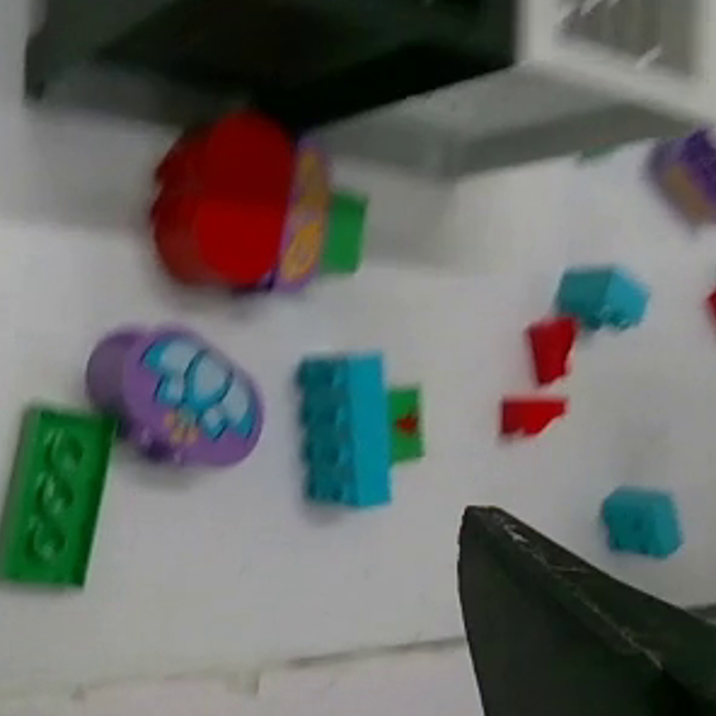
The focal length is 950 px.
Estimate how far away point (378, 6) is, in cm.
25.4
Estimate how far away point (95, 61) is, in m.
0.35
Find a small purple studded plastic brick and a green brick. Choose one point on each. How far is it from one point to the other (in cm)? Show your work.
Small purple studded plastic brick: at (695, 168), depth ≈ 51.6 cm
Green brick: at (66, 446), depth ≈ 34.6 cm
Gap across the image ≈ 34.8 cm
Depth gap = 51.6 - 34.6 = 17.0 cm
Straight-line distance = √(gap across the image² + depth gap²) = √(34.8² + 17.0²) = 38.7 cm
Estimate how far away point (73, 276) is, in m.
0.35
